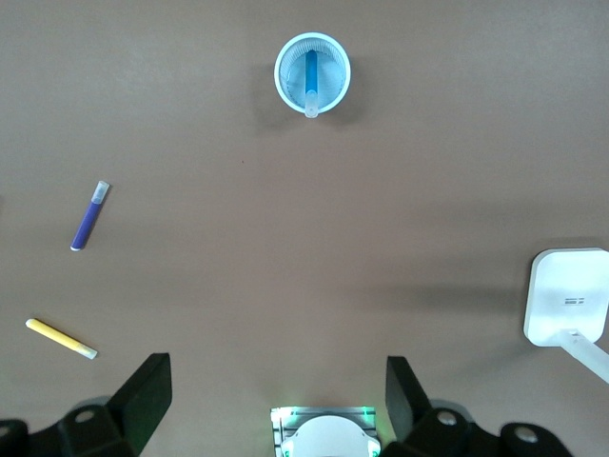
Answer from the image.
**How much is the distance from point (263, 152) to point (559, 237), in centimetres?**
48.1 cm

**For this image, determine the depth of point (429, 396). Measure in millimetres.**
669 mm

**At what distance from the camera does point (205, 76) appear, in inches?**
21.0 in

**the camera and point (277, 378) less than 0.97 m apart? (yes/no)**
Yes

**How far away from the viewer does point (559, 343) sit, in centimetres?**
59.6 cm

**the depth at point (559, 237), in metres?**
0.572 m

